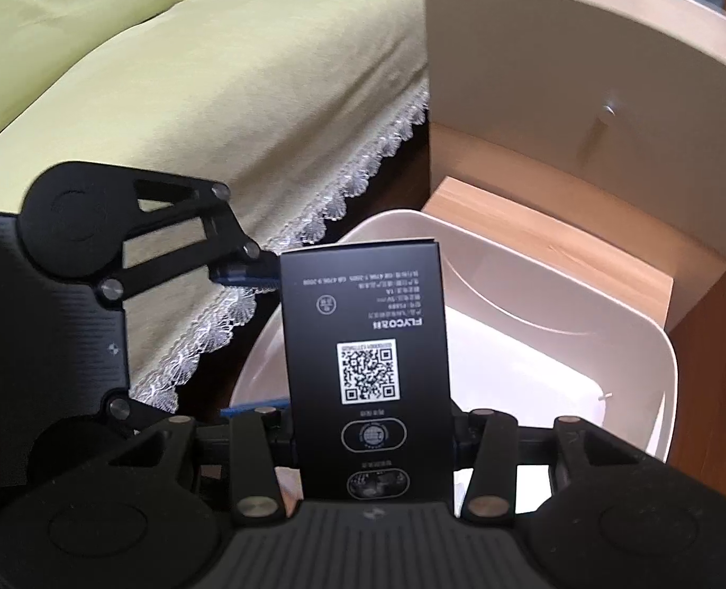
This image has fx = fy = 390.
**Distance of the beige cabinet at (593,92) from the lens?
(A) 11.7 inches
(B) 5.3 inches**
A

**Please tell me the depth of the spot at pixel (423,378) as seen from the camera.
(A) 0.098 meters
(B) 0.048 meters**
A

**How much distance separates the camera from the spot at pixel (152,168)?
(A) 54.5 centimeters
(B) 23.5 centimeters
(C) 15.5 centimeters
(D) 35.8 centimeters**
D

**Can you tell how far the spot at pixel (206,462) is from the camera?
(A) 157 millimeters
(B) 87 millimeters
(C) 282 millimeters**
B

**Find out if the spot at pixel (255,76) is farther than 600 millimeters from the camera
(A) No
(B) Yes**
A

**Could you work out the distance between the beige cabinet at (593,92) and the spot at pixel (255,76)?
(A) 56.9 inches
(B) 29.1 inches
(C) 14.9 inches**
C

